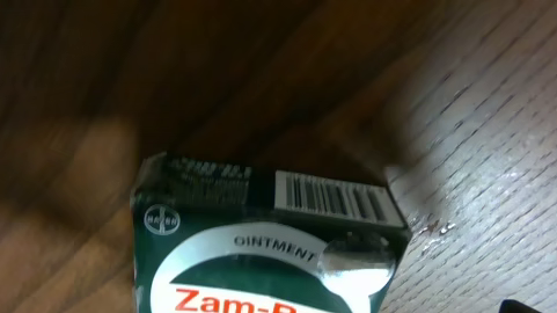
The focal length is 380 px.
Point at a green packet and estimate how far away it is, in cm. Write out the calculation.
Position in the image: (269, 247)
Edges: (135, 264), (387, 287)
Size in the image = √((387 - 135)² + (287 - 264)²) = 253 px
Actual size ≈ 5.9 cm
Distance = focal length × actual size / size in the image = 380 × 5.9 / 253 = 8.9 cm
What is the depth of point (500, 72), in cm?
9.1
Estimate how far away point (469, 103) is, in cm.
9.4
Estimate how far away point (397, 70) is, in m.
0.090
